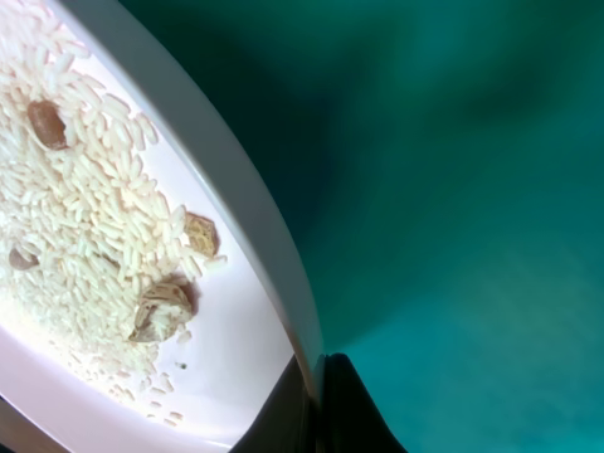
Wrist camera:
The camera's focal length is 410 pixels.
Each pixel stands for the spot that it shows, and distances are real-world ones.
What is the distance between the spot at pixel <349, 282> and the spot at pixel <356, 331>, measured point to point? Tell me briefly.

Looks like 2.3 centimeters.

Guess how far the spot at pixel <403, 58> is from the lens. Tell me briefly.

Its depth is about 11.2 centimeters.

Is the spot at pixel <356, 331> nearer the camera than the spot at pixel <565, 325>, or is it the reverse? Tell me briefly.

Closer: the spot at pixel <565, 325>

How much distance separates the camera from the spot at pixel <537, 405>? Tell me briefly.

I'd say 13.9 centimeters.

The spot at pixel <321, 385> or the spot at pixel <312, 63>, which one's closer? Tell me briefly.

The spot at pixel <321, 385>, it seems.

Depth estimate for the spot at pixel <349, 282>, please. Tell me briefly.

I'd estimate 15.3 centimeters.

